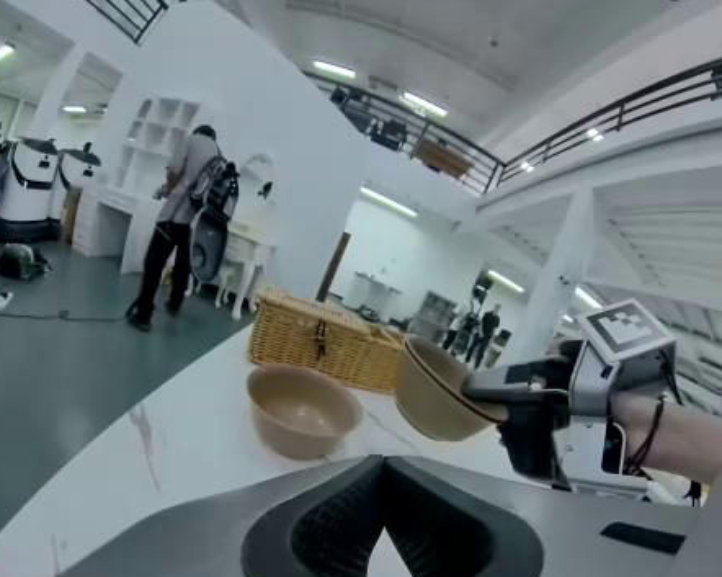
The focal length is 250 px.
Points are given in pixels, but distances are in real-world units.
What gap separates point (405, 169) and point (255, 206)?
2835mm

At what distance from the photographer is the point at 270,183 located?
2.559 metres

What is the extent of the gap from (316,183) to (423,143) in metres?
2.703

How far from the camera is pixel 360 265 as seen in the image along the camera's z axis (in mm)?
5333

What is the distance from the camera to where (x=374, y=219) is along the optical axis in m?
5.324

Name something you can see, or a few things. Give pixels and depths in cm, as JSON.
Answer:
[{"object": "wicker basket", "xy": [322, 342], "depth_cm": 34.5}]

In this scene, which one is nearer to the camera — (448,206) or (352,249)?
(448,206)

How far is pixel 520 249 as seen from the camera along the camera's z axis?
165.59 inches

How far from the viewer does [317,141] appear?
2560 mm

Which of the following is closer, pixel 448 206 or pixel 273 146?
pixel 273 146

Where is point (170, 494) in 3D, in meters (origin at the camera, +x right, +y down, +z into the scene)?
(-0.134, 0.131, 0.109)

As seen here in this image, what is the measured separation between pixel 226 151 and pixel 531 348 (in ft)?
11.709

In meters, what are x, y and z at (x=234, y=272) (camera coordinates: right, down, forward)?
(-1.234, -0.188, 2.324)

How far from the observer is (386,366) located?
1.275ft

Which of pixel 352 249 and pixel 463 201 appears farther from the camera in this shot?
pixel 352 249

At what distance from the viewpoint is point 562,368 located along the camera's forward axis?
0.164 m

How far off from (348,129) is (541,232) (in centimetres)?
332.6

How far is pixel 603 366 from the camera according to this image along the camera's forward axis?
12.7cm
